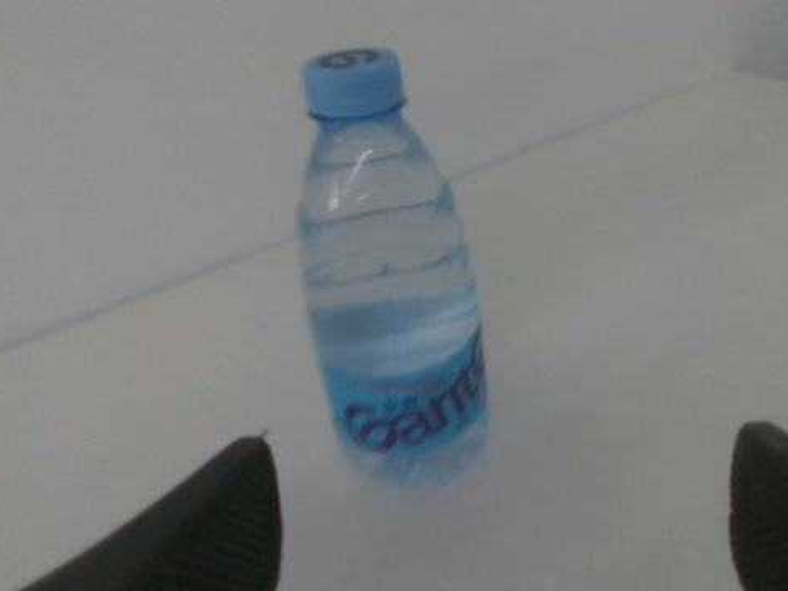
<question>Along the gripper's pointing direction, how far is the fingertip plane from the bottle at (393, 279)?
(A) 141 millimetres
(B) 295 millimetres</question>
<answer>(A) 141 millimetres</answer>
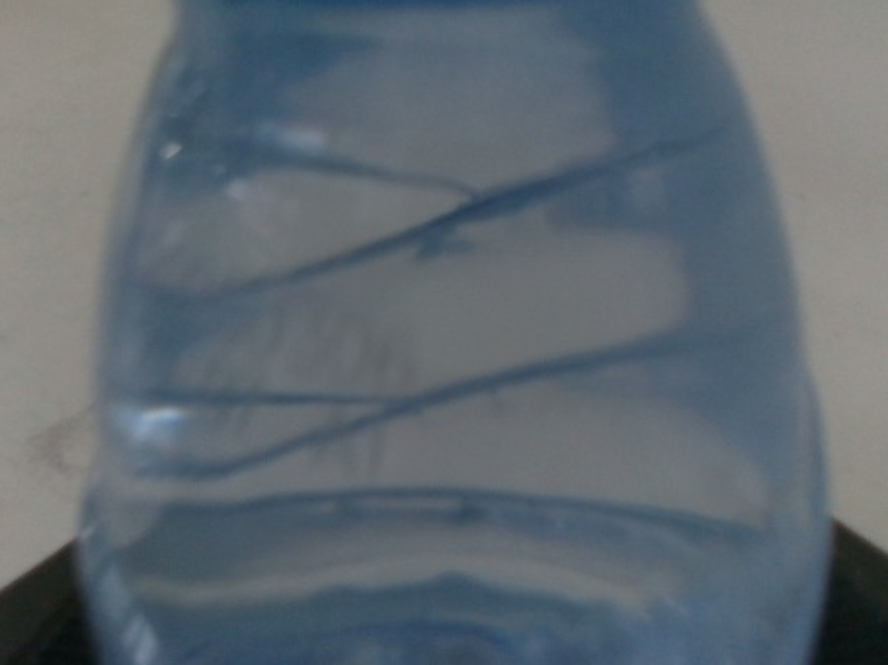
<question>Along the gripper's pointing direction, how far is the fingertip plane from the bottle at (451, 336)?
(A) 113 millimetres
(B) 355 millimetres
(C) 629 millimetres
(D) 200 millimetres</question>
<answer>(A) 113 millimetres</answer>
